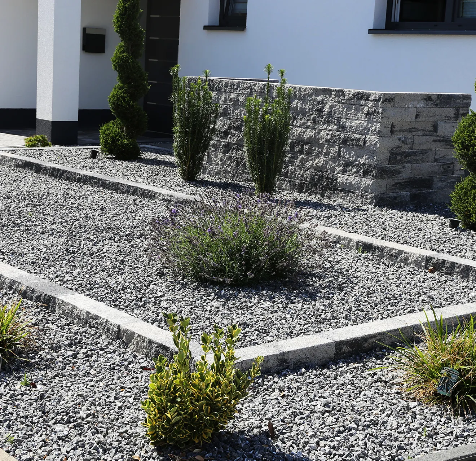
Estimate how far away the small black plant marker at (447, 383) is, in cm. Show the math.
Edges: (451, 368), (442, 394)
Physical size parallel to the image plane ≈ 13.8 cm
Apparent size = √((451 − 442)² + (394 − 368)²) = 28 px
Focal length ≈ 620 px
Depth = focal length × physical size / apparent size = 620 × 13.8 / 28 = 305.6 cm
